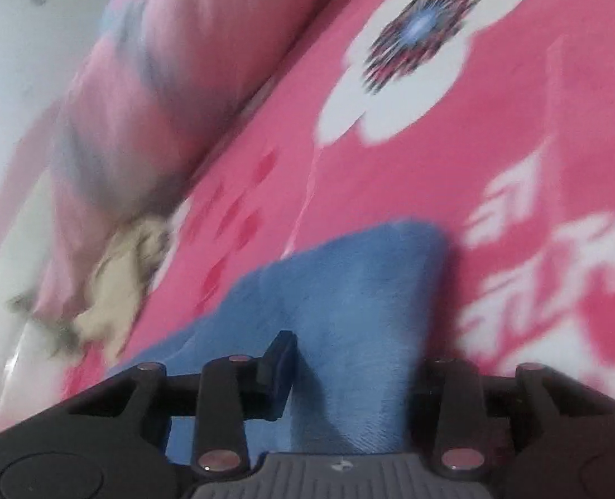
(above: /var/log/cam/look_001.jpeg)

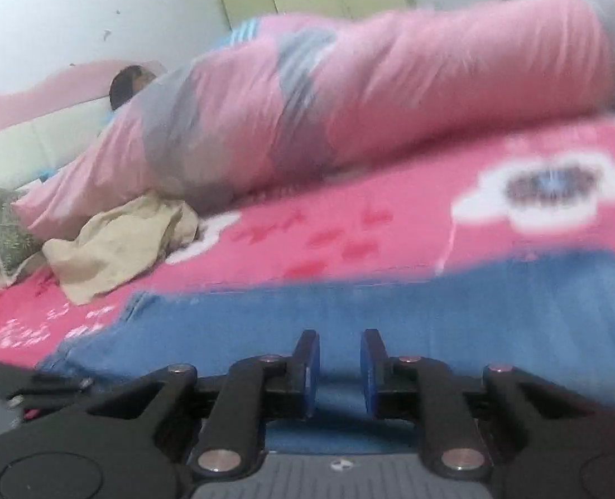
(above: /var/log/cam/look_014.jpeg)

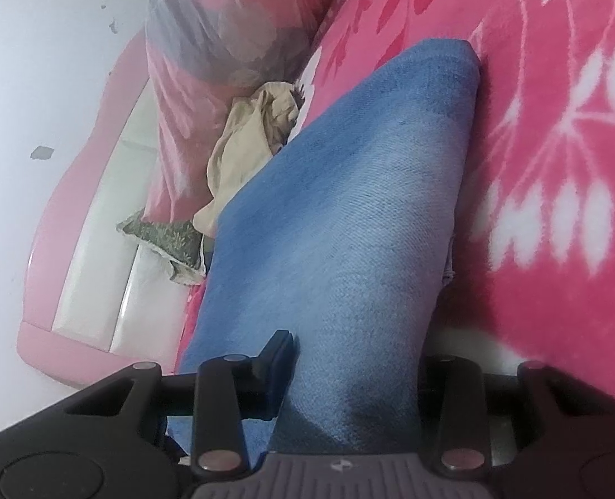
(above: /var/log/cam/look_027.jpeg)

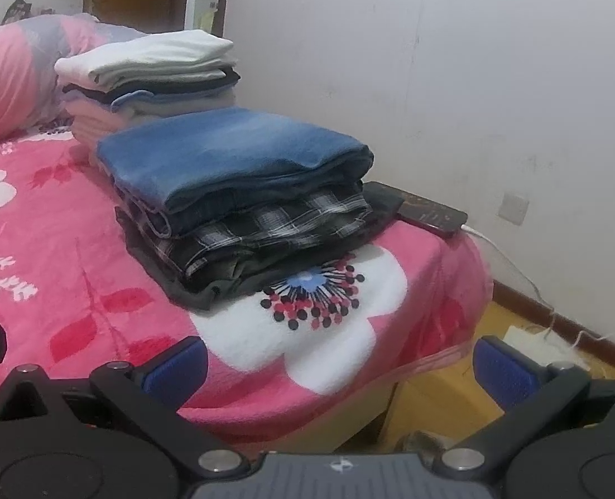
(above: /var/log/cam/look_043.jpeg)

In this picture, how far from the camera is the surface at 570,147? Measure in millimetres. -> 975 mm
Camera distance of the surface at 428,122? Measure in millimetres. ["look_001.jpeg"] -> 237 mm
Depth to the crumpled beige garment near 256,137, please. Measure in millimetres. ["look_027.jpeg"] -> 592 mm
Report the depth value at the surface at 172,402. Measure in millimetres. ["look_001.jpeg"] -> 88 mm
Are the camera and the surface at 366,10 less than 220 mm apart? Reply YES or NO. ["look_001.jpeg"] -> NO
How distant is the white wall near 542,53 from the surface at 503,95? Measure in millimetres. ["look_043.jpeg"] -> 180 mm
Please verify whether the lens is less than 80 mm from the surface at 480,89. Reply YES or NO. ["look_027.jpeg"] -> NO
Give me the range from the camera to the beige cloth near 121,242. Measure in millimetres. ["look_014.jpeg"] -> 646 mm
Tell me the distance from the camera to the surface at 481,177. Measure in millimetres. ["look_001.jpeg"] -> 178 mm
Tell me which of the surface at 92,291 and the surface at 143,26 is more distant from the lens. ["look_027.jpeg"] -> The surface at 143,26
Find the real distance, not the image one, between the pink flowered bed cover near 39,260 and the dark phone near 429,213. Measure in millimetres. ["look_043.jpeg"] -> 502 mm
